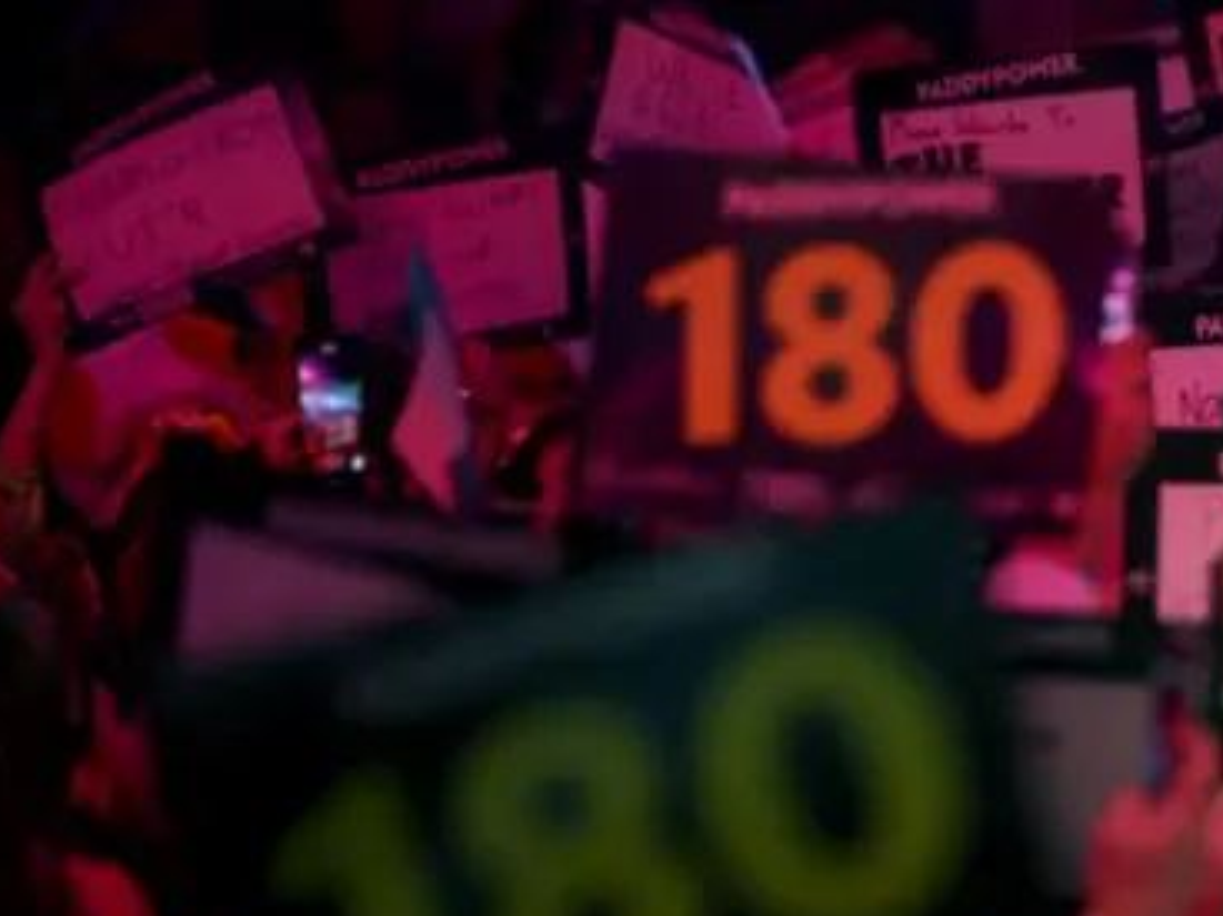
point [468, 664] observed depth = 2.5 m
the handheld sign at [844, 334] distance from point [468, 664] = 0.4 m
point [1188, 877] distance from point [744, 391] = 0.5 m
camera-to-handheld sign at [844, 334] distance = 2.7 m
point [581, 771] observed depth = 2.4 m
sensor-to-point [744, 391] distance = 2.7 m
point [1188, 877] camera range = 2.5 m
